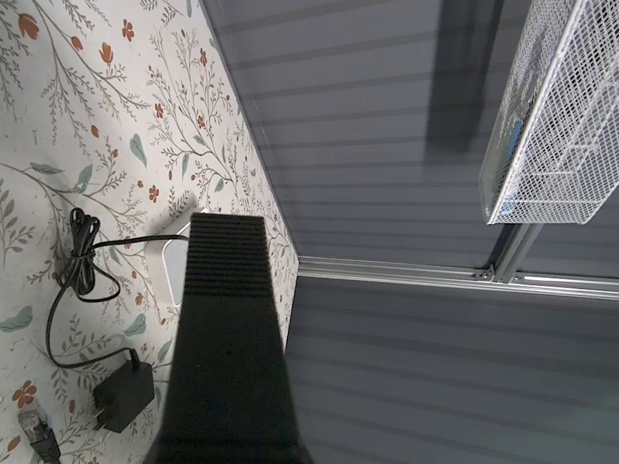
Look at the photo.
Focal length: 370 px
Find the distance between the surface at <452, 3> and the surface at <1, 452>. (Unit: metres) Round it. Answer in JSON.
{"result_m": 0.59}

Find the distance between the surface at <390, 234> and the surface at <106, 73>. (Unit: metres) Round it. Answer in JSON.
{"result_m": 0.72}

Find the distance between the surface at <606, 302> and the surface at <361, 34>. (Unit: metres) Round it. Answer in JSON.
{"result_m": 0.78}

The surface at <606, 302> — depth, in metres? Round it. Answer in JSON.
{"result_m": 0.93}

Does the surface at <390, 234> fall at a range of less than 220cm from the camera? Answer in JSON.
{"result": true}

